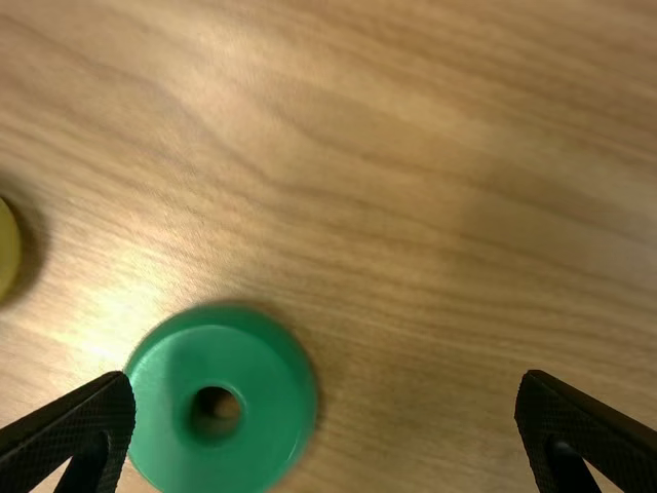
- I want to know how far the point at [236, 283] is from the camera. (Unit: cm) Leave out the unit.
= 13.1
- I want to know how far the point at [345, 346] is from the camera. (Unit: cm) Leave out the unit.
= 13.2
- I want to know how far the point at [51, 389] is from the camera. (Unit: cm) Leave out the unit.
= 12.9
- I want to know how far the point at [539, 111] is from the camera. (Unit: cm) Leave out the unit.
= 13.4
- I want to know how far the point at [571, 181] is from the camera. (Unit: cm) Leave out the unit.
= 13.4
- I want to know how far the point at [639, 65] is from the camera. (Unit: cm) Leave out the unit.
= 13.5
